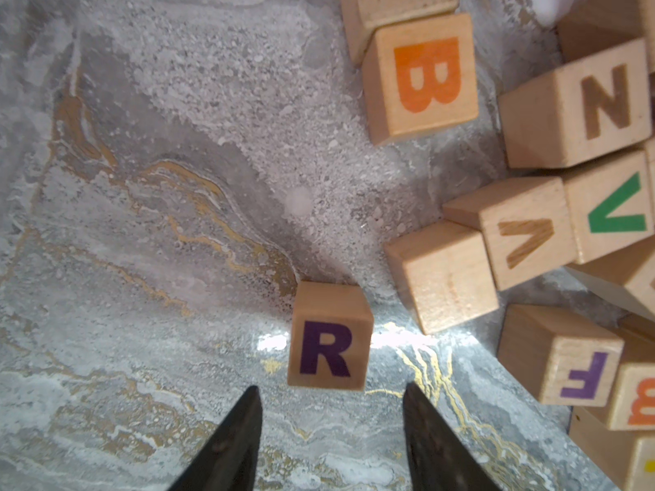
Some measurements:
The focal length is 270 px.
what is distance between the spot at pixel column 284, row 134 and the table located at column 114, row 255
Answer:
approx. 8.8 centimeters
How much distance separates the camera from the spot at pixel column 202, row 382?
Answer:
approx. 13.6 centimeters
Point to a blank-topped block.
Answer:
column 441, row 276
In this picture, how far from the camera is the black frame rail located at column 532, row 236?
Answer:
not in frame
